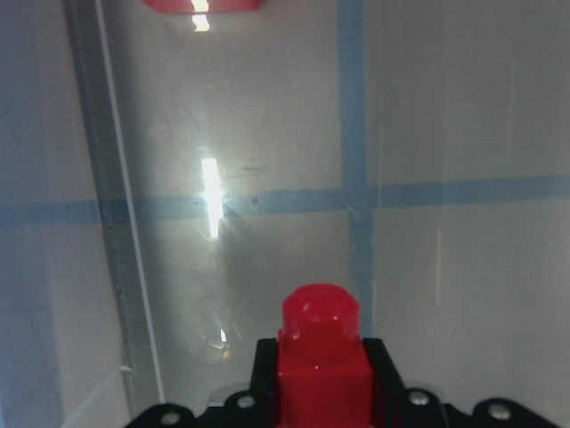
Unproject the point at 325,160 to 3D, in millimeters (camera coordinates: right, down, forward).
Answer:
(16, -23, 169)

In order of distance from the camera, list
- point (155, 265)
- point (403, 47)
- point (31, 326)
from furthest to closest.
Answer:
1. point (155, 265)
2. point (403, 47)
3. point (31, 326)

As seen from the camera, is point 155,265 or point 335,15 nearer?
point 335,15

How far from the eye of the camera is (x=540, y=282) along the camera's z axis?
180 mm

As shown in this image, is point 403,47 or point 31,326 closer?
point 31,326

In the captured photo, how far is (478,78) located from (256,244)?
111mm

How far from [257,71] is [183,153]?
4.5 centimetres

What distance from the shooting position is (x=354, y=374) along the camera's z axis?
12.3 cm

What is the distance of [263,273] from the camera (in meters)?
0.180

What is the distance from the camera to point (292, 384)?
4.87 inches

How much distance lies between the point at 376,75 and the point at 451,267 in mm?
87

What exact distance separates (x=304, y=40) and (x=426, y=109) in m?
0.055

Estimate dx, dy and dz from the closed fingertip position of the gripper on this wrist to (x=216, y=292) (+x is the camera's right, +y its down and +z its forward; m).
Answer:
(-0.044, -0.024, 0.024)

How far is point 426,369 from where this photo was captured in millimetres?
139

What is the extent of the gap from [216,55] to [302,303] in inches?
3.92

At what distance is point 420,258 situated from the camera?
0.178 metres

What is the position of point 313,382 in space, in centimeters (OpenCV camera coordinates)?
(0.8, 5.0, 12.3)

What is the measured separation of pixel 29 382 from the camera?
13.7cm

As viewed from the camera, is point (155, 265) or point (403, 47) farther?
point (155, 265)

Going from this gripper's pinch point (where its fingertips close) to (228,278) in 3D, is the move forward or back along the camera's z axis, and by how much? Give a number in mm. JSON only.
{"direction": "forward", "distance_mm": 22}

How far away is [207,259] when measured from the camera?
0.593 ft

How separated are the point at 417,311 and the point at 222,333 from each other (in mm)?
88

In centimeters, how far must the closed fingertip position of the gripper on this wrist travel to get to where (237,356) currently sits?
4.6

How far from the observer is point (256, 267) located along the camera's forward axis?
180mm

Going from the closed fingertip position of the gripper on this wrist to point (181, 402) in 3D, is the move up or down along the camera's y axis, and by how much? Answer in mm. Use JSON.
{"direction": "down", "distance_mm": 30}

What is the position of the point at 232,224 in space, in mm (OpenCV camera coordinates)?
(-24, 4, 177)

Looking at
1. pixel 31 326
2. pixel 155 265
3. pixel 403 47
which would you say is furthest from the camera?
pixel 155 265
